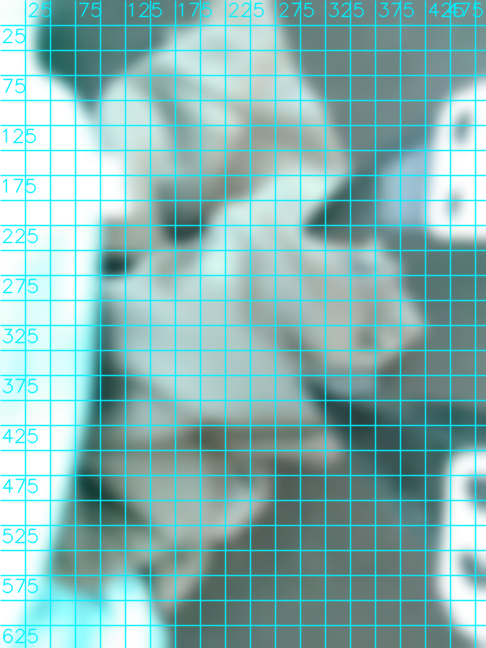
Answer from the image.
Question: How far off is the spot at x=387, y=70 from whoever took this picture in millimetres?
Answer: around 166 mm

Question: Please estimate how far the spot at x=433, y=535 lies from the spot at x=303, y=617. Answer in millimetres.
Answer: around 156 mm

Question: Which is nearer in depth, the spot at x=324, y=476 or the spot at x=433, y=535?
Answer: the spot at x=433, y=535

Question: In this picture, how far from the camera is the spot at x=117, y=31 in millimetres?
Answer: around 153 mm

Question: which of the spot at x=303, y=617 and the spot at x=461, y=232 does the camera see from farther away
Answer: the spot at x=303, y=617

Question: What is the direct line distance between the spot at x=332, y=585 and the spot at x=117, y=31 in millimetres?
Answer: around 232 mm

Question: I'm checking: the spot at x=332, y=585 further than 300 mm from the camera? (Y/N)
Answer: N

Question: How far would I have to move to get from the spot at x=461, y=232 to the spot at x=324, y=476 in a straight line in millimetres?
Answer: around 141 mm

